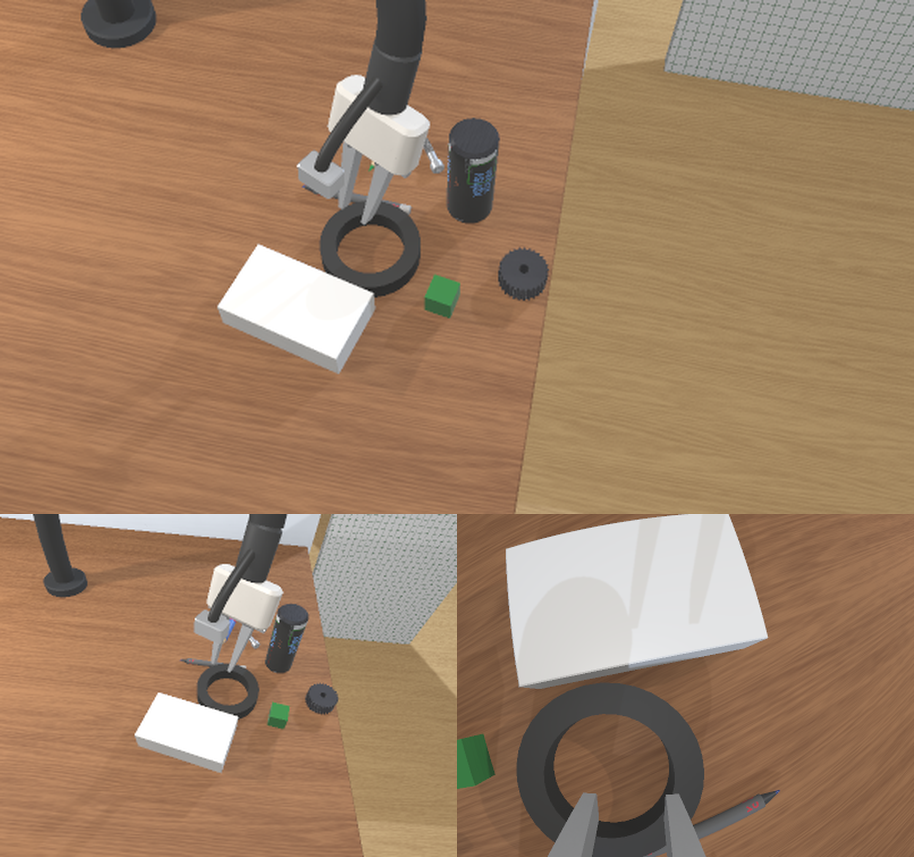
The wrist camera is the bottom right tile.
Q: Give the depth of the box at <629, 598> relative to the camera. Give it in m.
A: approx. 0.145 metres
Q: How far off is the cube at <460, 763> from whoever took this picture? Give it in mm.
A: approx. 130 millimetres
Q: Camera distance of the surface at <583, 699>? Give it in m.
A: approx. 0.153 metres
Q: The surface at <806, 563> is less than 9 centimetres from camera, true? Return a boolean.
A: false
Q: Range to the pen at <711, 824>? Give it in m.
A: approx. 0.179 metres
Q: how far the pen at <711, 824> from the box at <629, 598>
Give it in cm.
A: approx. 15.0 centimetres
